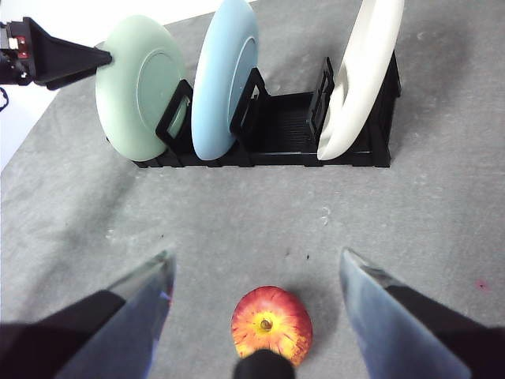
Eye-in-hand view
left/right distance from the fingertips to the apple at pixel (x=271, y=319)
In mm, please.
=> 11 mm to the right
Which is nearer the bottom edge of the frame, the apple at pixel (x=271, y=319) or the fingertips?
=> The apple at pixel (x=271, y=319)
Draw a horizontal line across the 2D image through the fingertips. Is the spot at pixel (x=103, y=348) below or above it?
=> Below
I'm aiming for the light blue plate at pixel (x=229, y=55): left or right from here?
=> Left
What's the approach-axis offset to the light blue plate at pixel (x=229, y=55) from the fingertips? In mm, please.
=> ~271 mm
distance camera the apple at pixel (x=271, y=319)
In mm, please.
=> ~305 mm
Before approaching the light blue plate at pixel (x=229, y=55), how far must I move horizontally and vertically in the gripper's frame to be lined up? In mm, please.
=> 29 mm to the left / 67 mm up
